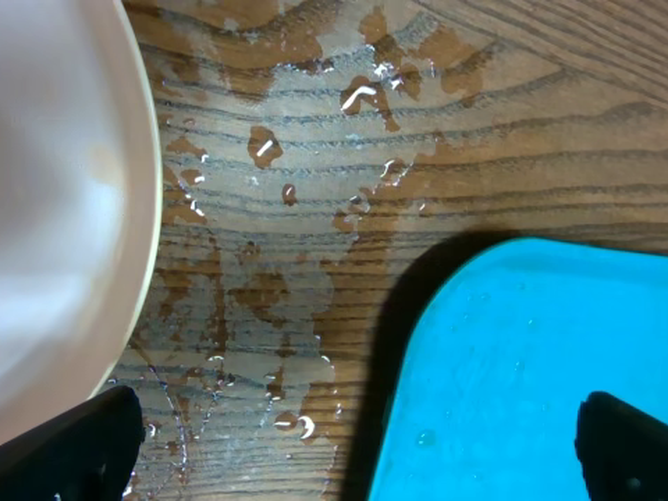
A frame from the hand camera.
**Question:** Of the two, the spot at <547, 369> and the plate at <9, 209>, which is closest to the camera?
**Answer:** plate at <9, 209>

**Question:** camera to the spot at <412, 70> distance pls
Answer in millimeters. No need to be exact. Number only.
**Answer:** 153

**Question:** What depth would a depth sensor at the camera report for the spot at <155, 205>, in millimeters? No need to be exact. Number only.
**Answer:** 114

**Question:** The spot at <219, 330> is how far from the camera, in millimeters? No need to be exact. Number only.
**Answer:** 152

